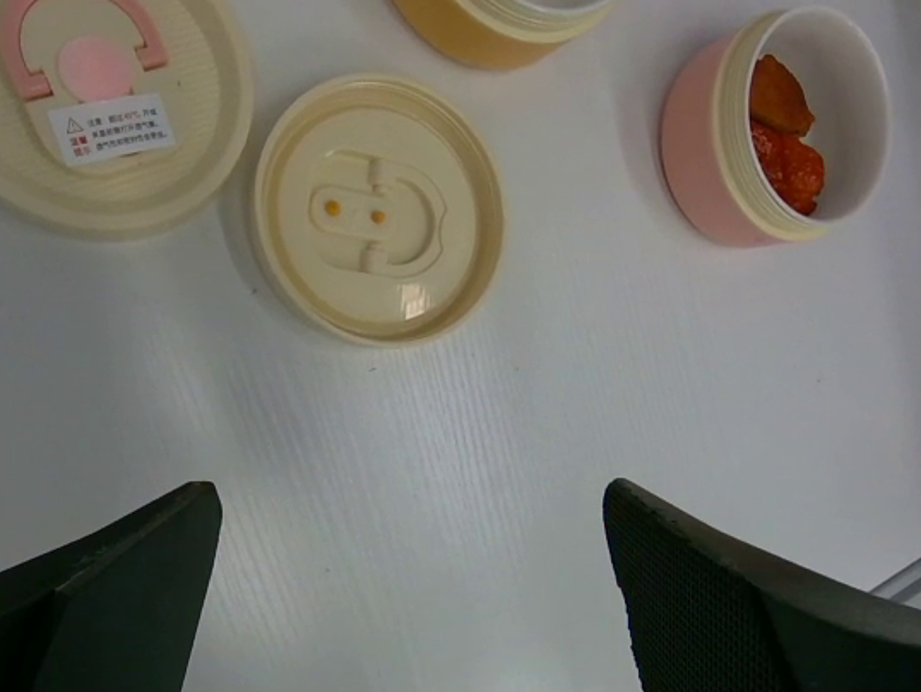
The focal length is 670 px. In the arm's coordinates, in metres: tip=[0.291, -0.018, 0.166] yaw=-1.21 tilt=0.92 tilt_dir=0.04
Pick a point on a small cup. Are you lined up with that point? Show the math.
Small cup: at (724, 196)
Spot straight below the gripper: (278, 453)
Error right in the picture ≈ 0.219 m
Error up in the picture ≈ 0.126 m
Picture right, in the arm's axes = (cos(yaw), sin(yaw)) = (cos(-1.21), sin(-1.21)) = (0.353, -0.936)
Picture up, in the arm's axes = (-sin(yaw), cos(yaw)) = (0.936, 0.353)
Move = error right × picture right + error up × picture up = 0.219 × (0.353, -0.936) + 0.126 × (0.936, 0.353) = (0.195, -0.161) m
Goal = tip + move = (0.291, -0.018) + (0.195, -0.161) = (0.486, -0.179) m
Length of the move = √(0.195² + (-0.161)²) = 0.253 m
Lined up (within 0.02 m)? 0.253 ≥ 0.02, so no
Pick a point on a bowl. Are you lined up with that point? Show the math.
Bowl: at (478, 33)
Spot straight below the gripper: (278, 453)
Error right in the picture ≈ 0.080 m
Error up in the picture ≈ 0.179 m
Picture right, in the arm's axes = (cos(yaw), sin(yaw)) = (cos(-1.21), sin(-1.21)) = (0.353, -0.936)
Picture up, in the arm's axes = (-sin(yaw), cos(yaw)) = (0.936, 0.353)
Move = error right × picture right + error up × picture up = 0.080 × (0.353, -0.936) + 0.179 × (0.936, 0.353) = (0.196, -0.012) m
Goal = tip + move = (0.291, -0.018) + (0.196, -0.012) = (0.487, -0.030) m
Length of the move = √(0.196² + (-0.012)²) = 0.196 m
Lined up (within 0.02 m)? 0.196 ≥ 0.02, so no
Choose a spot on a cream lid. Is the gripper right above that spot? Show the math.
Cream lid: at (379, 196)
Spot straight below the gripper: (278, 453)
Error right in the picture ≈ 0.045 m
Error up in the picture ≈ 0.114 m
Picture right, in the arm's axes = (cos(yaw), sin(yaw)) = (cos(-1.21), sin(-1.21)) = (0.353, -0.936)
Picture up, in the arm's axes = (-sin(yaw), cos(yaw)) = (0.936, 0.353)
Move = error right × picture right + error up × picture up = 0.045 × (0.353, -0.936) + 0.114 × (0.936, 0.353) = (0.123, -0.002) m
Goal = tip + move = (0.291, -0.018) + (0.123, -0.002) = (0.414, -0.020) m
Length of the move = √(0.123² + (-0.002)²) = 0.123 m
Lined up (within 0.02 m)? 0.123 ≥ 0.02, so no
